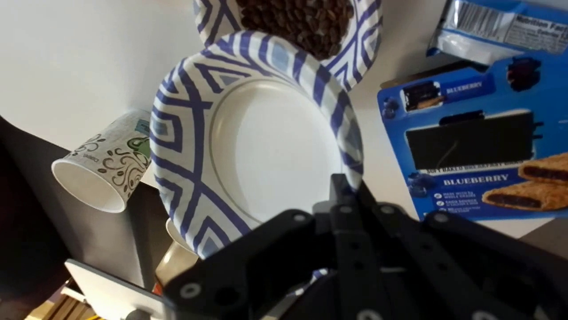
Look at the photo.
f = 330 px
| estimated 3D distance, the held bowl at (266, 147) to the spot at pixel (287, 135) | 0.02 metres |
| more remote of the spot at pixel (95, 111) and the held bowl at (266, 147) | the spot at pixel (95, 111) |
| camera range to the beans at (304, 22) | 0.27 metres |
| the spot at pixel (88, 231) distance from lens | 1.38 metres |
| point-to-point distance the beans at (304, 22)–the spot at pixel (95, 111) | 0.33 metres |
